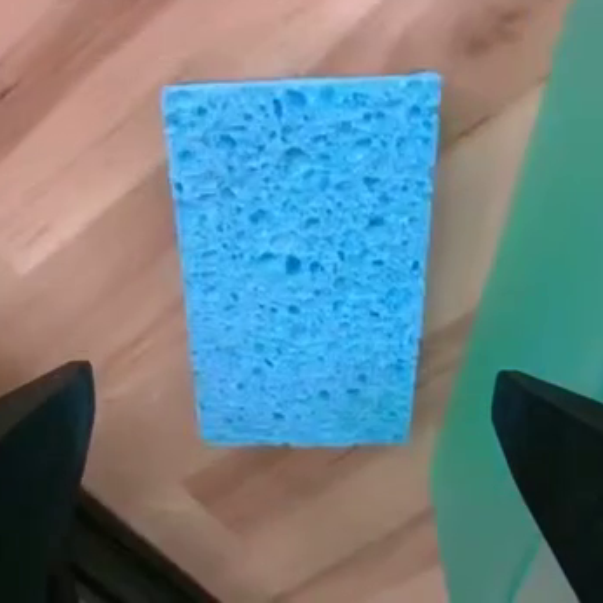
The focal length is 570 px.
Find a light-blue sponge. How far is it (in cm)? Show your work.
Pixel: (304, 255)
Opposite edges: (182, 269), (426, 257)
Size in the image = sqrt((426 - 182)**2 + (269 - 257)**2) = 244 px
True size ~ 6.1 cm
Distance = focal length * true size / size in the image = 570 * 6.1 / 244 = 14.2 cm
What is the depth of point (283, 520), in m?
0.205
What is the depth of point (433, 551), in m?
0.211
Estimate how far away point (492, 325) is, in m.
0.165
